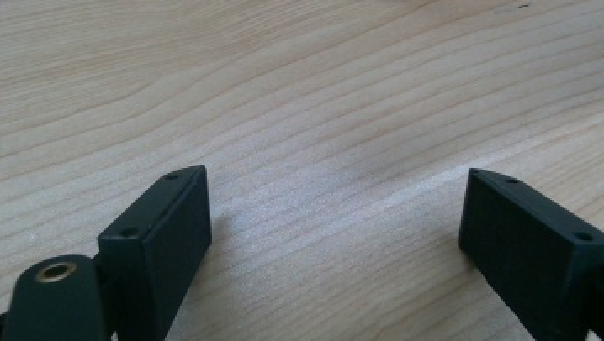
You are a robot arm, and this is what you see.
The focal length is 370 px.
Q: Who's farther from the camera here, the spot at pixel (x=554, y=283) or the spot at pixel (x=349, y=224)?
A) the spot at pixel (x=349, y=224) B) the spot at pixel (x=554, y=283)
A: A) the spot at pixel (x=349, y=224)
Q: Depth estimate for the worktop at (x=281, y=69), please.
A) 13.8 cm B) 6.7 cm C) 3.2 cm D) 28.3 cm
A: A) 13.8 cm
Q: Guess how far the spot at pixel (x=470, y=115) is from the lens.
A) 12.8 cm B) 6.3 cm
A: A) 12.8 cm
Q: What is the depth value of the spot at pixel (x=295, y=266)?
A) 25.2 cm B) 10.4 cm C) 16.2 cm
A: B) 10.4 cm
